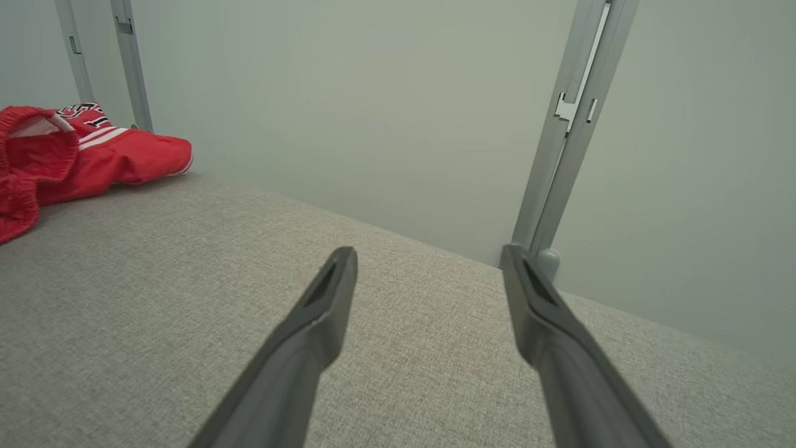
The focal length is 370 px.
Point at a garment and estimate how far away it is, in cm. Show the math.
Pixel: (29, 161)
Edge pixels: (25, 106), (63, 202)
Apparent size = √((63 − 25)² + (202 − 106)²) = 103 px
Physical size ≈ 8.8 cm
Depth = focal length × physical size ÷ apparent size = 370 × 8.8 ÷ 103 = 31.6 cm
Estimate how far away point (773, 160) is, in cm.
44.4
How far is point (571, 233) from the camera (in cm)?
59.6
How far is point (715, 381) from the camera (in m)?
0.252
